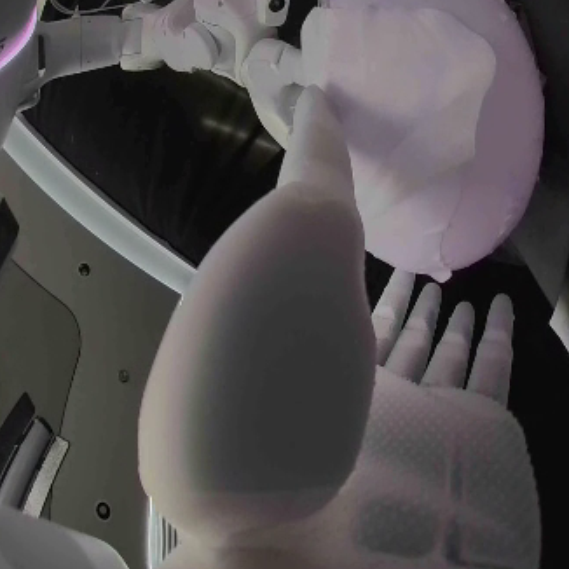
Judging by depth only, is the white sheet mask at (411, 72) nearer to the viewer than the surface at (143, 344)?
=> Yes
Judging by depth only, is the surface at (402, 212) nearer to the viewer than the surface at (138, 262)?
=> Yes
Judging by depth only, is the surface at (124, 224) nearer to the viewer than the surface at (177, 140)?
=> No
